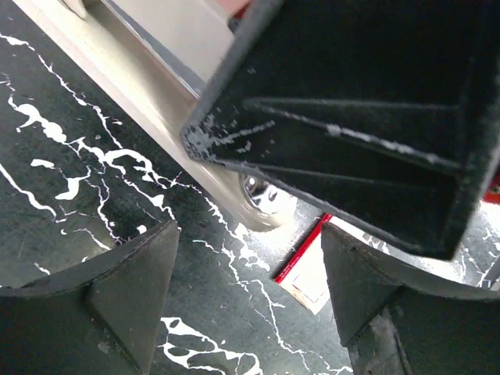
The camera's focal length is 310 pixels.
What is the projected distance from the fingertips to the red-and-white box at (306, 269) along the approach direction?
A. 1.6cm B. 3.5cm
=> A
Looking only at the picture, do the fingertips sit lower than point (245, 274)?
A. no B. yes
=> A
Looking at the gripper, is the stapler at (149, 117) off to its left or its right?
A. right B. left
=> B
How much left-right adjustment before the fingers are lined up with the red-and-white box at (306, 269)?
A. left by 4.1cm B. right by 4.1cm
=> B
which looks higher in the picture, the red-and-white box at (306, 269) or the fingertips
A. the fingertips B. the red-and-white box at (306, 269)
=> A
